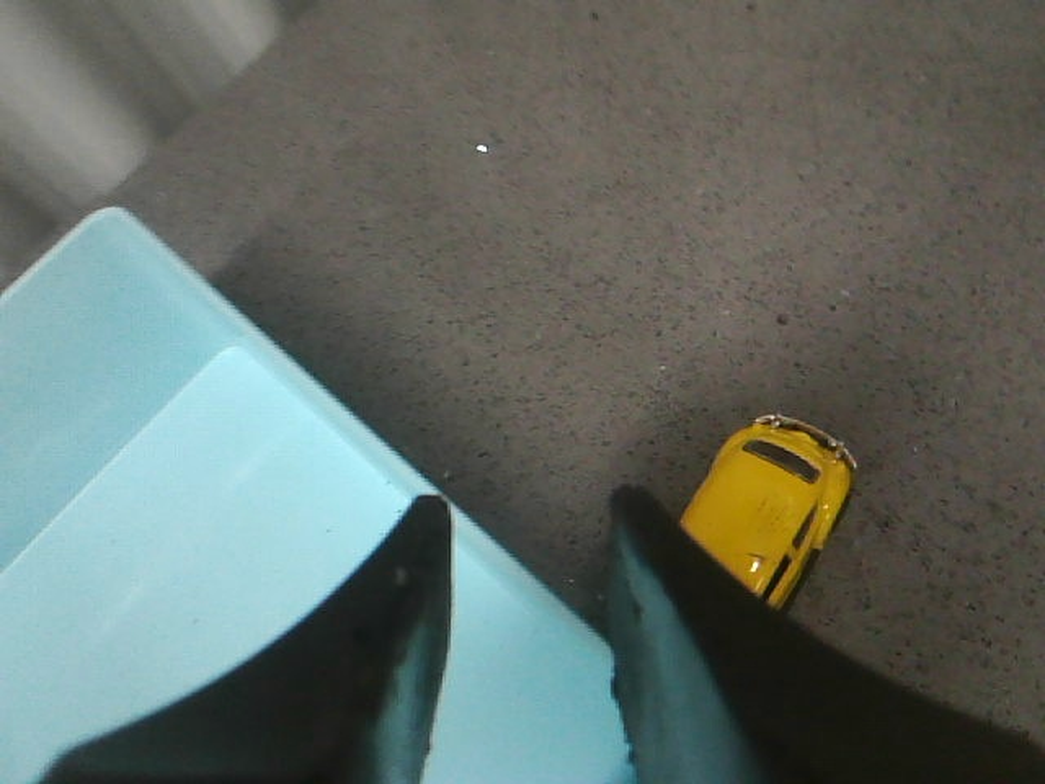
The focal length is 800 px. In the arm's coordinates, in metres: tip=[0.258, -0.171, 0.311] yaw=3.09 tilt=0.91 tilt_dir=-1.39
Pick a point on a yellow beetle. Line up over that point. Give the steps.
Yellow beetle: pixel (763, 510)
Spot straight below the gripper: (656, 728)
Gap right in the picture ~ 0.043 m
Gap up in the picture ~ 0.061 m
Picture right, in the arm's axes = (cos(yaw), sin(yaw)) = (cos(3.09), sin(3.09)) = (-0.999, 0.052)
Picture up, in the arm's axes = (-sin(yaw), cos(yaw)) = (-0.052, -0.999)
Move = gap right * picture right + gap up * picture up = 0.043 * (-0.999, 0.052) + 0.061 * (-0.052, -0.999) = (-0.046, -0.059) m
New position = tip + move = (0.258, -0.171) + (-0.046, -0.059) = (0.212, -0.230) m
Length of the move = sqrt((-0.046)**2 + (-0.059)**2) = 0.075 m
Already lined up (within 0.02 m)? 0.075 >= 0.02, so no
